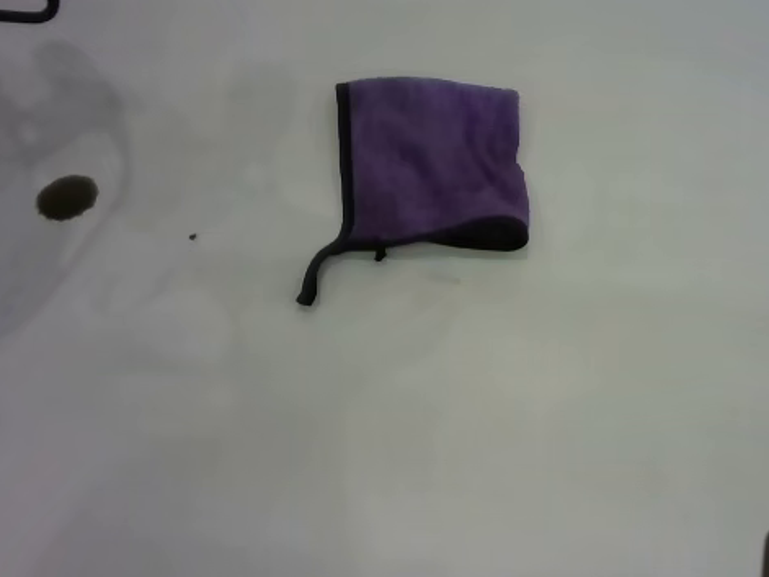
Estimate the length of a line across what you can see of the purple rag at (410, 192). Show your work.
Physical size ≈ 10.7 cm
Edge pixels: (342, 192), (526, 192)
Size in pixels = 526 - 342 = 184 px
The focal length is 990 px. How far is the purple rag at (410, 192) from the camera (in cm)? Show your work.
Depth = focal length · physical size / size in pixels = 990 · 10.7 / 184 = 57.6 cm
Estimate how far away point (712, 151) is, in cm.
60.7
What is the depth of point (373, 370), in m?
0.53
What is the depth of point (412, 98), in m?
0.59
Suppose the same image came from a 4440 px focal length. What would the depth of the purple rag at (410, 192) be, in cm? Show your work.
Depth = focal length · physical size / size in pixels = 4440 · 10.7 / 184 = 258.2 cm
